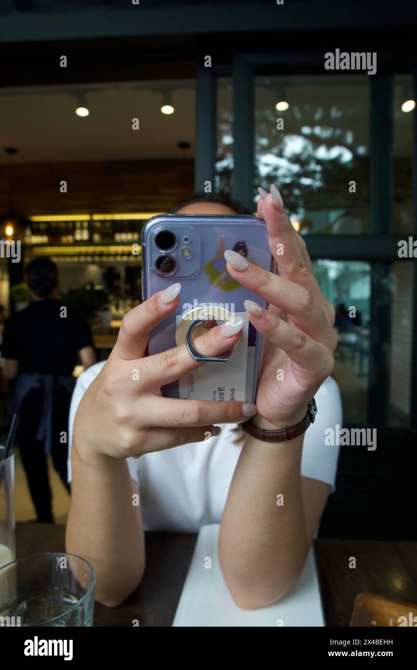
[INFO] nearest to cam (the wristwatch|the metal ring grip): The metal ring grip.
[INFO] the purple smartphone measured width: 82 millimeters.
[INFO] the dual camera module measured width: 28 millimeters.
